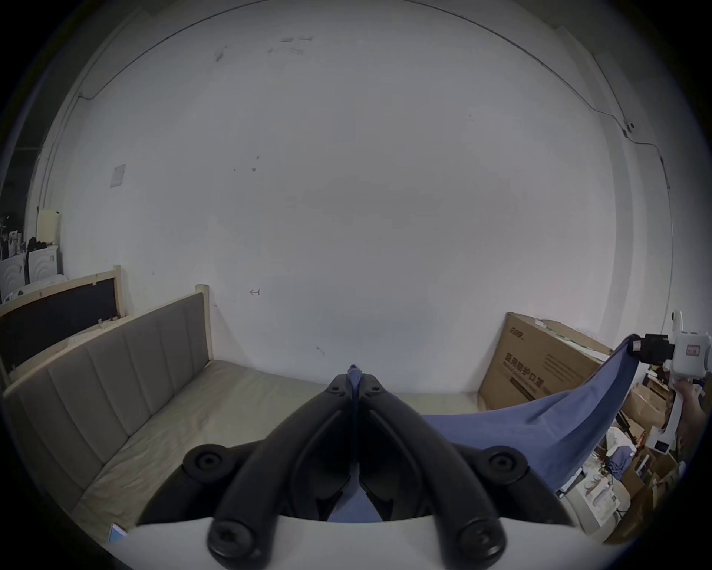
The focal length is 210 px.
- the spot at pixel (393, 173) camera distance: 797 millimeters
- the spot at pixel (392, 215) depth value: 832 millimeters
- the spot at pixel (541, 302) depth: 934 millimeters
- sensor-to-spot at pixel (329, 163) distance: 782 millimeters
- range to the spot at pixel (187, 181): 755 millimeters
- depth of the spot at pixel (267, 108): 708 millimeters
